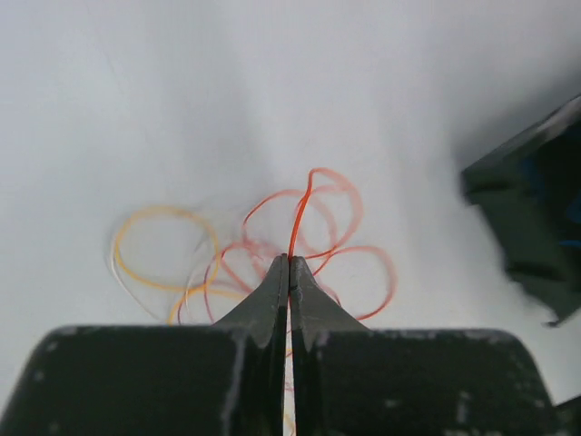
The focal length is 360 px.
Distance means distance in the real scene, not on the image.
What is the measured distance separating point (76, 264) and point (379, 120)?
29.8 centimetres

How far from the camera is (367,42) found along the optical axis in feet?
1.090

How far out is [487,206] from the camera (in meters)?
0.330

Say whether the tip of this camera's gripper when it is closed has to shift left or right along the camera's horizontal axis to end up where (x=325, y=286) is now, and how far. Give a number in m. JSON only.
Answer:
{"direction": "right", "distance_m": 0.031}

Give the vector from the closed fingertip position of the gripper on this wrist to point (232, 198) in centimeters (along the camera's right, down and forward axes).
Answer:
(-5.2, -3.8, 16.7)

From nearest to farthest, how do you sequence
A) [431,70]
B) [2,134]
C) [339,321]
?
[339,321], [2,134], [431,70]

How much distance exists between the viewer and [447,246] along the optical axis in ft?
1.138

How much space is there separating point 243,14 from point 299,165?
14.4 centimetres

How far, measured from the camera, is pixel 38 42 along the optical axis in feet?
0.958

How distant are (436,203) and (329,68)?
16.4cm

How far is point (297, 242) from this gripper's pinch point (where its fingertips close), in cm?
17.6

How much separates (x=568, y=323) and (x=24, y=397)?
469 mm

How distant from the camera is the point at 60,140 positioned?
29.5 cm

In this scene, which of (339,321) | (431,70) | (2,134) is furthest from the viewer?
(431,70)

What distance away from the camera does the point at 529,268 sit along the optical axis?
0.324 metres

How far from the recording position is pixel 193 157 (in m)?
0.311

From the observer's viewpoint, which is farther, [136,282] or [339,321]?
[136,282]

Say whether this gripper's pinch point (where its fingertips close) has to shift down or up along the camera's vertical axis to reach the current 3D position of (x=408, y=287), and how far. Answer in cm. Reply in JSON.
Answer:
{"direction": "down", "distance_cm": 4.7}

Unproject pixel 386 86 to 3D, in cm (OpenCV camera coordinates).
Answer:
(8.8, -12.7, 33.5)

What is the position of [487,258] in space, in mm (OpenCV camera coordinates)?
(194, 38, 353)

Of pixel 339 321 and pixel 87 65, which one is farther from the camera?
pixel 87 65

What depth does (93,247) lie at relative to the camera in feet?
0.985

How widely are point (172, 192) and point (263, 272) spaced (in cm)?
10.8

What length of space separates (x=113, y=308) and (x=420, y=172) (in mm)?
306

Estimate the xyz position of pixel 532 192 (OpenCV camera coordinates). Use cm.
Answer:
(18.8, -2.3, 27.7)

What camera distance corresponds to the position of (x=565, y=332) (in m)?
0.368
